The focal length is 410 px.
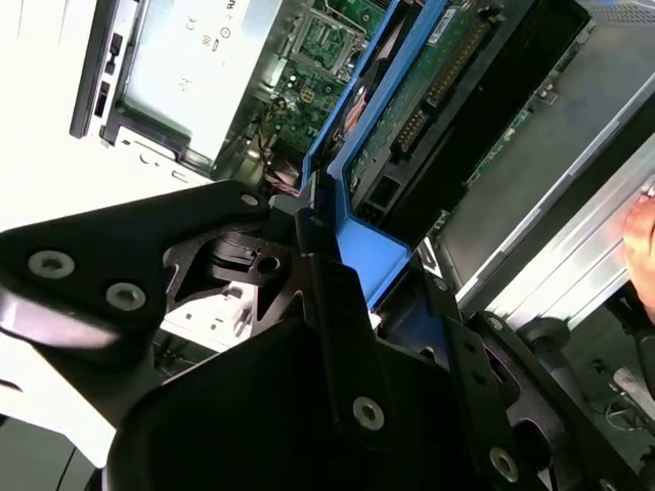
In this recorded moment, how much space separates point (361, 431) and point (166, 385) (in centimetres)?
3.2

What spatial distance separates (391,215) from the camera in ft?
0.434

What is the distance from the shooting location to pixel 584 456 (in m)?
0.085

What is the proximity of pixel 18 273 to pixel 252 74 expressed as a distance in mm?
254

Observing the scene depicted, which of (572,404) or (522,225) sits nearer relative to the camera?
(572,404)

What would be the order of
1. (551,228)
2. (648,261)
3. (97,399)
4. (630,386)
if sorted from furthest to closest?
1. (630,386)
2. (648,261)
3. (551,228)
4. (97,399)

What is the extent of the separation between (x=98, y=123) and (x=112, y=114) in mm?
14

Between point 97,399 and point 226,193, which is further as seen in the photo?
point 226,193

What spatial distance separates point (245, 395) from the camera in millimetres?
67

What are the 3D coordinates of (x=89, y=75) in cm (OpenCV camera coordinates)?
(-16.1, -11.4, 27.2)

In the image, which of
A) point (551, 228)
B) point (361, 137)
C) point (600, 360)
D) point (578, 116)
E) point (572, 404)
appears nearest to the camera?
point (572, 404)

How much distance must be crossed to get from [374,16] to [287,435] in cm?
40.2

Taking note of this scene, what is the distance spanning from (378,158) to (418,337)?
60mm

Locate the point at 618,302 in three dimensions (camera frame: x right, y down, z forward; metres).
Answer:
(0.675, 0.136, 0.923)

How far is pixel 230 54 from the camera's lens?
0.273m

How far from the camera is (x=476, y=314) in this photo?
12.5cm

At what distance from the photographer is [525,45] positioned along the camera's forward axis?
105mm

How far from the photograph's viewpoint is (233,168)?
39.2 centimetres

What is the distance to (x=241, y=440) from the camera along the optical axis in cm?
6.1

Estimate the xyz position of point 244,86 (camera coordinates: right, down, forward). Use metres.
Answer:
(-0.058, -0.110, 0.283)

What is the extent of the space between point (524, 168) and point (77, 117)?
37.9cm

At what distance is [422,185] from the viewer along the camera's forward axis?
126 mm

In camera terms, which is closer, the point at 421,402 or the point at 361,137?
the point at 421,402
